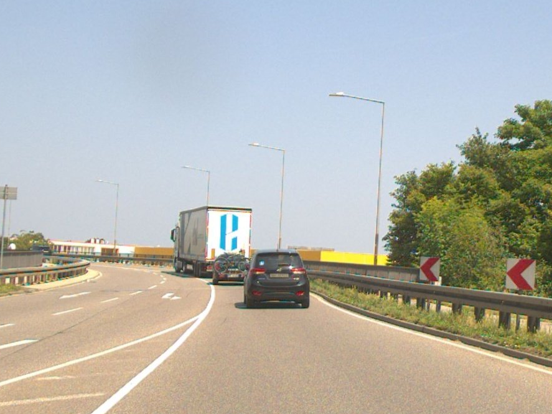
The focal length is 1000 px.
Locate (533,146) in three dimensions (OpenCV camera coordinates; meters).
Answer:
(13.11, -2.94, 50.55)

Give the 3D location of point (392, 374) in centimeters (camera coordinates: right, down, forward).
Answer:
(149, 203, 1266)

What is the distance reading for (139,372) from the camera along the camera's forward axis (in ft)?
42.6

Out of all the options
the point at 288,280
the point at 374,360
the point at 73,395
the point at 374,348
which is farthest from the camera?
the point at 288,280

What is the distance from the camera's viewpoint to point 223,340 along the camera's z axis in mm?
17662

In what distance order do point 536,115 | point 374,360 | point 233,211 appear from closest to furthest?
point 374,360 < point 536,115 < point 233,211

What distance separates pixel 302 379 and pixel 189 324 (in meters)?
9.99

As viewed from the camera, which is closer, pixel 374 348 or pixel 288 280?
pixel 374 348

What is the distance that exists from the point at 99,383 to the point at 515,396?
4.77 m

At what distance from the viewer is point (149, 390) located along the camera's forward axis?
11.2 metres

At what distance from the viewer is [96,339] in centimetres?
1797

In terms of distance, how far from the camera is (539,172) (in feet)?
140

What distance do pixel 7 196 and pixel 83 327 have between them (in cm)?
1661

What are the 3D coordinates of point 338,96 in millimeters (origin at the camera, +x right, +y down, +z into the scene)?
(2975, -4954, 47648)

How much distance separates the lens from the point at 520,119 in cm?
4822

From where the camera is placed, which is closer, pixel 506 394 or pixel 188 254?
pixel 506 394

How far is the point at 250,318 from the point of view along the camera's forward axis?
24.1 m

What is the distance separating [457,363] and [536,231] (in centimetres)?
2266

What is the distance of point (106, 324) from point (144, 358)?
7.12m

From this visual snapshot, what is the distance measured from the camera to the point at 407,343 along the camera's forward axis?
1711cm

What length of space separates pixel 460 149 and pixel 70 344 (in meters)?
31.2

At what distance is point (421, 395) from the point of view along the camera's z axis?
10.8 meters
